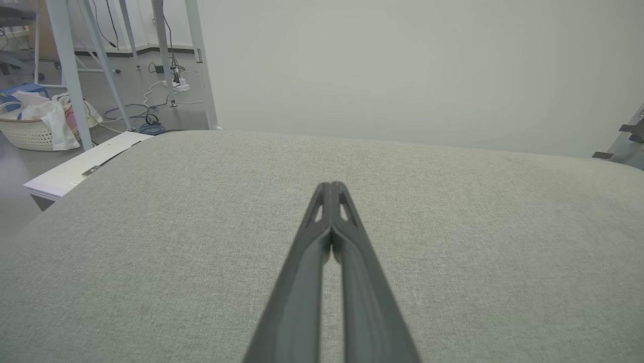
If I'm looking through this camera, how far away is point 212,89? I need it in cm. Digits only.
67.7
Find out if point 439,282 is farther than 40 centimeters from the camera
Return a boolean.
false
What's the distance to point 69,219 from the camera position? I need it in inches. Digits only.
10.5
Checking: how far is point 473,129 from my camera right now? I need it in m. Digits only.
0.679
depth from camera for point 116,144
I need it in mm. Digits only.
769
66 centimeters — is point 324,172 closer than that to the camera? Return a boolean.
true
